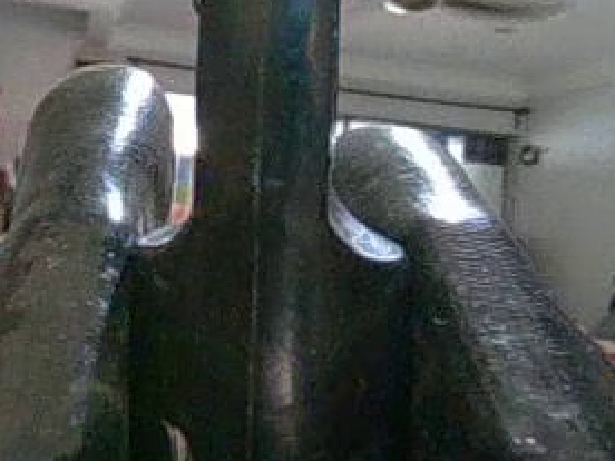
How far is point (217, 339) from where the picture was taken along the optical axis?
0.07 meters

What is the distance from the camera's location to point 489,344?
0.07 m

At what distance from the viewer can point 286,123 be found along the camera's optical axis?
6.7 cm

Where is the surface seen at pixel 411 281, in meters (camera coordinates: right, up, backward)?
(0.008, -0.004, -0.074)

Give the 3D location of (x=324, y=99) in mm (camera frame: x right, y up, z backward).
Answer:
(1, 10, -69)

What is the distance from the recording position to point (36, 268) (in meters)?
0.07

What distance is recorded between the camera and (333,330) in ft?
0.23

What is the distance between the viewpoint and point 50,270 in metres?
0.07

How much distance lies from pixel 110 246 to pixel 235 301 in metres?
0.01

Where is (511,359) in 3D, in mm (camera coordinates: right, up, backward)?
(13, -8, -64)

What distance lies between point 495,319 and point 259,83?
24 mm

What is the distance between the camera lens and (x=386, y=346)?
0.233 ft

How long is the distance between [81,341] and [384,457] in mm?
26

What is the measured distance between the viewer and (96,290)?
0.07 m

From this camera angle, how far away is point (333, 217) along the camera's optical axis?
0.07 meters
